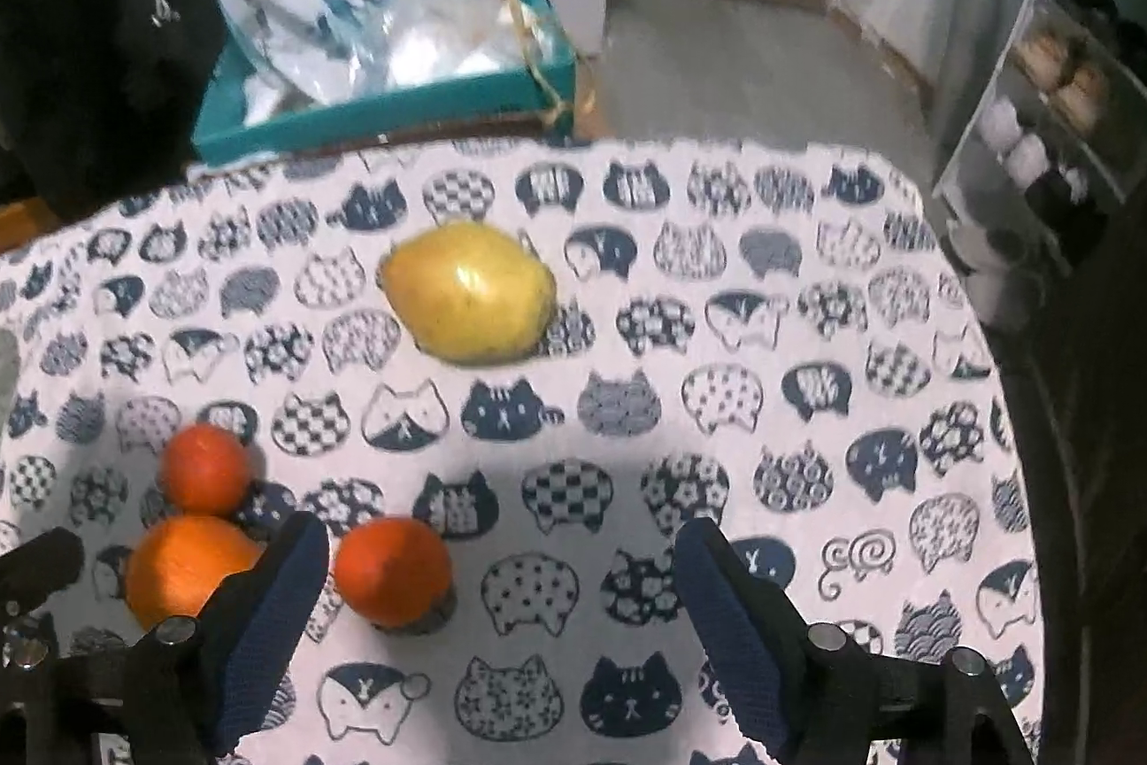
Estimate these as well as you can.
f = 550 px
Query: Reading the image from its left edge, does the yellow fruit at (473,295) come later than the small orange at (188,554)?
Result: Yes.
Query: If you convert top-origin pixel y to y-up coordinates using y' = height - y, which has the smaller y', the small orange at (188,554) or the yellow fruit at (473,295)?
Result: The small orange.
